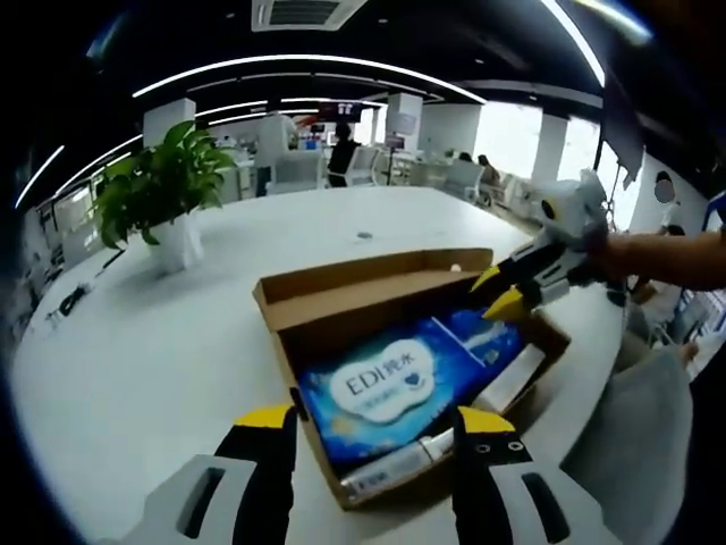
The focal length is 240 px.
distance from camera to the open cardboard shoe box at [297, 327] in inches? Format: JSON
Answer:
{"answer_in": 8.1}
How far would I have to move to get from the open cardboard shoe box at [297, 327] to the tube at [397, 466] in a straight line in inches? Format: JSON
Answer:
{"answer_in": 5.9}
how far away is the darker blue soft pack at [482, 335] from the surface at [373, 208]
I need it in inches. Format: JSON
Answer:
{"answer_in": 26.1}
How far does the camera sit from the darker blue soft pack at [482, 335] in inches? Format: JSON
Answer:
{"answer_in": 10.6}
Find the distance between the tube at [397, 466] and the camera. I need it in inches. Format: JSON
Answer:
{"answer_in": 6.5}
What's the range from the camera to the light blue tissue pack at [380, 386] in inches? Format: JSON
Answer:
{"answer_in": 8.7}
